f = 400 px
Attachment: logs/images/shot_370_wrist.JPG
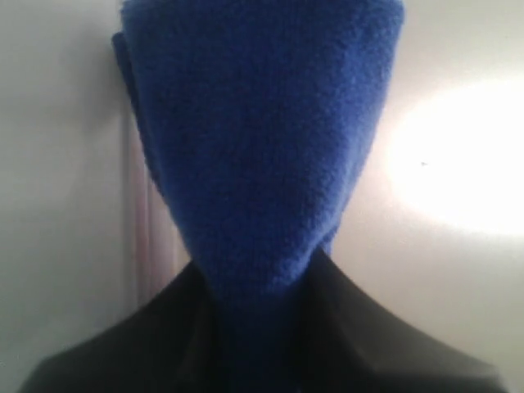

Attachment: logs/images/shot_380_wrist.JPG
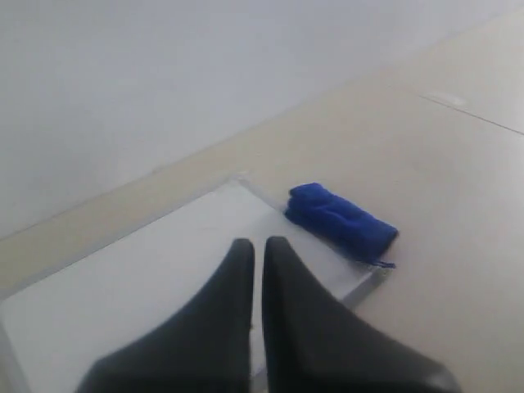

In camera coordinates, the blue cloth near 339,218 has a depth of 55.9 cm.
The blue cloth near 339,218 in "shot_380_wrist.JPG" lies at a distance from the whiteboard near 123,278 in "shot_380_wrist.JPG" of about 30.2 cm.
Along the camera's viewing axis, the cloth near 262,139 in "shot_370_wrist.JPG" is 8.7 cm out.
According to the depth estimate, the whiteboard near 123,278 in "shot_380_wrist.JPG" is 53.7 cm from the camera.
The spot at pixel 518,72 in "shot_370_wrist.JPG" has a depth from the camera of 35.1 cm.
